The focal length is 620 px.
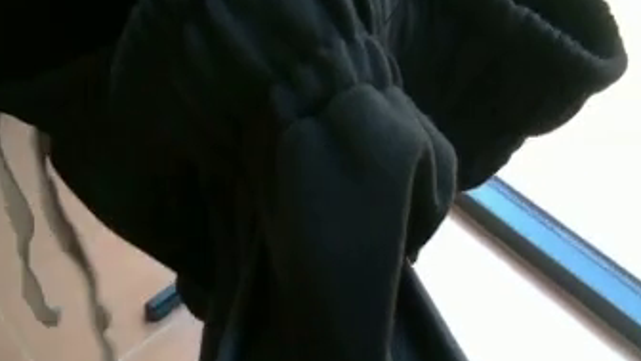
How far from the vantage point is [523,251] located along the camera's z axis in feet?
4.499

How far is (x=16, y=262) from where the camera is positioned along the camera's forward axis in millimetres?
1263

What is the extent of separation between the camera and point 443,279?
1.312 meters

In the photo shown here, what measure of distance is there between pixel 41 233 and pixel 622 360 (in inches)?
48.32

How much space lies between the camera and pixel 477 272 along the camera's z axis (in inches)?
52.20

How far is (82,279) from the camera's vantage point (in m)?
1.240

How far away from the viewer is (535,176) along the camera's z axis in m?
1.474

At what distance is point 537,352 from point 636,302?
0.763ft

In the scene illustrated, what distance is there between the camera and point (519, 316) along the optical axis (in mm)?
1262

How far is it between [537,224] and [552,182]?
0.389ft

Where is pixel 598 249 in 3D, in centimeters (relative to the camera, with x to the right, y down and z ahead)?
(59.5, 15.0, 136.2)

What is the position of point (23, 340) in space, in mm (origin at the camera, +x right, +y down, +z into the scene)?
(-585, 314, 1154)

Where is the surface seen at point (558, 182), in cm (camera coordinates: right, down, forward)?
(53.0, 0.7, 143.1)

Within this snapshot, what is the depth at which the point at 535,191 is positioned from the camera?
4.860 ft

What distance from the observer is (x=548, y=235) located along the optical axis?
1.366 meters

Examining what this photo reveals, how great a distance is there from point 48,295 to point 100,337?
0.164 metres
